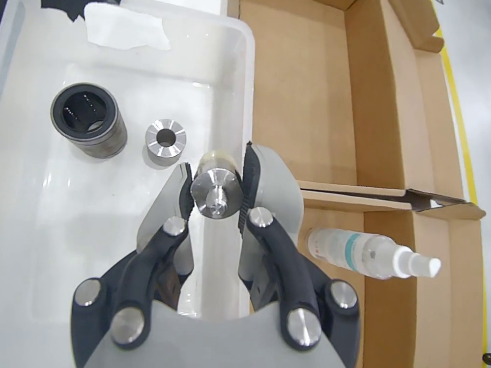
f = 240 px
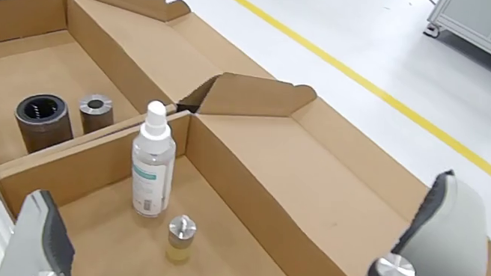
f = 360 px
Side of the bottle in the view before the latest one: right.
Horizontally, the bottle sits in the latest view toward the left.
